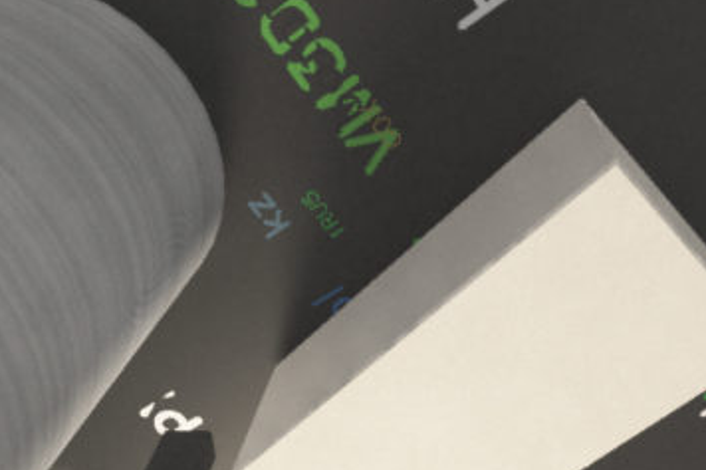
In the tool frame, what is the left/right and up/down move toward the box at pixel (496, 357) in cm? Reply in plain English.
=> About 0.7 cm to the right and 0.9 cm up.
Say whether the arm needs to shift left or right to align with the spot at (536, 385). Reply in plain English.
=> For the spot at (536, 385), it's right.
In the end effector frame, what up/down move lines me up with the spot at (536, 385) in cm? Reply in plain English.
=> Nudge it 0.2 cm up.
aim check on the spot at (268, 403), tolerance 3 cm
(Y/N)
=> N
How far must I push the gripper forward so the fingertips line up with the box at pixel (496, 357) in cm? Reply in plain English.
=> It's 1.9 cm.
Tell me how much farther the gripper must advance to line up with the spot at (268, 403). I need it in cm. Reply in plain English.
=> About 4.8 cm, forward only.
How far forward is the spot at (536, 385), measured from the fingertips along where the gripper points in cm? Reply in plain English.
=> The spot at (536, 385): 1.9 cm.
